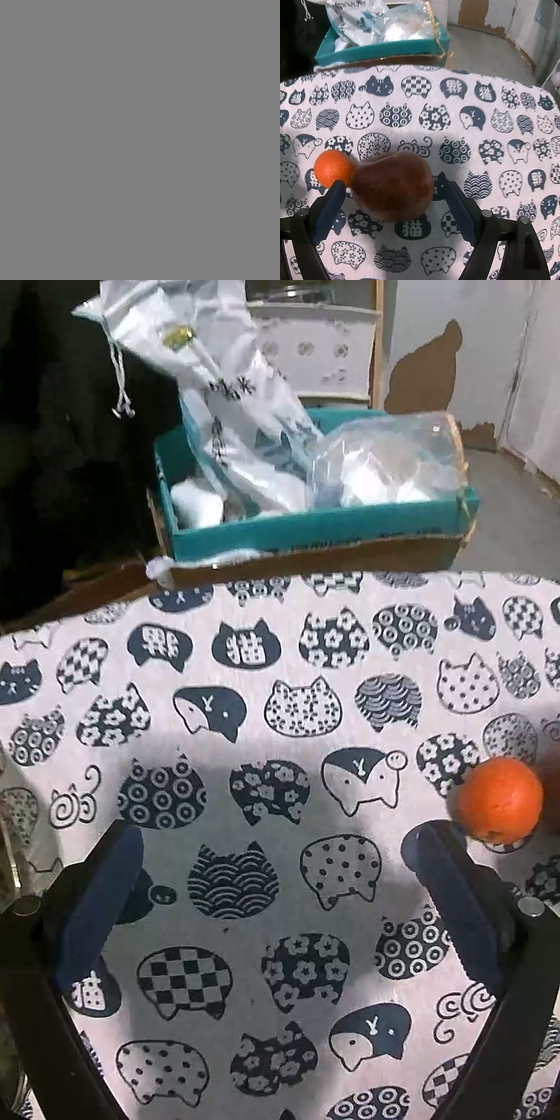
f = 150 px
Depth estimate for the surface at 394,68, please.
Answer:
Approximately 19.6 cm.
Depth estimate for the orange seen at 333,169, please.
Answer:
Approximately 12.0 cm.
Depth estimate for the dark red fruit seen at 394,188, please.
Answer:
Approximately 9.6 cm.
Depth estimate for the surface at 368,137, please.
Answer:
Approximately 17.1 cm.
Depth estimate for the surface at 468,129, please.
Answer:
Approximately 18.7 cm.
